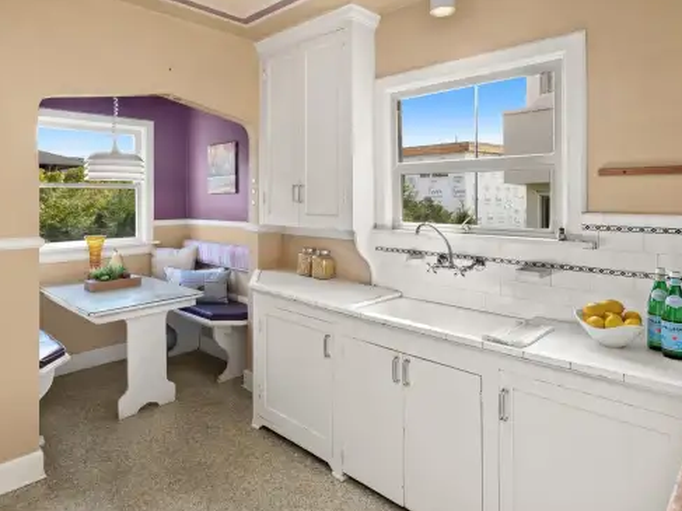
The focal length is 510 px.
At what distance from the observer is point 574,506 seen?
5.80ft

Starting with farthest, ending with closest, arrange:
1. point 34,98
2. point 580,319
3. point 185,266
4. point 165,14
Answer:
point 185,266 > point 165,14 > point 34,98 > point 580,319

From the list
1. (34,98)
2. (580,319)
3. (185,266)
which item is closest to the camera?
(580,319)

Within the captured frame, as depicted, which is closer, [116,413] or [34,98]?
[34,98]

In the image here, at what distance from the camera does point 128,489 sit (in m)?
2.50

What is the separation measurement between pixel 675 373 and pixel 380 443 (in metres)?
1.27

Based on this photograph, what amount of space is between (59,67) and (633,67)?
8.68 feet

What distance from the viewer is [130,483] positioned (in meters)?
2.54

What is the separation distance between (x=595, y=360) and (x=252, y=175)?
8.26 ft

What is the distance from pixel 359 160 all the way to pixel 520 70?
3.03ft

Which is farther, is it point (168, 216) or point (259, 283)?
point (168, 216)

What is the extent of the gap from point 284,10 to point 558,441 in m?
2.55

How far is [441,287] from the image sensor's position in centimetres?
270

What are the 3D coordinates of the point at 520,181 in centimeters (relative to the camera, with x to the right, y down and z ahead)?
(87, -36, 251)

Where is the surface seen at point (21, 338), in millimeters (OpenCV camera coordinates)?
(-1606, 415, 2492)

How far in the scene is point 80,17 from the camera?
103 inches

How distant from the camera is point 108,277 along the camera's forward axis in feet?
12.5

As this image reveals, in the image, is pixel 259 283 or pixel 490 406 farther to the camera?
pixel 259 283

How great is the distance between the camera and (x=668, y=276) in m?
1.89

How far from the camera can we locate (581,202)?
2204 mm

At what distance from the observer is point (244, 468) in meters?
2.69

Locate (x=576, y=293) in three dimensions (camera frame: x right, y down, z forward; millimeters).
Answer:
(1018, 164, 2229)

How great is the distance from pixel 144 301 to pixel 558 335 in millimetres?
2539
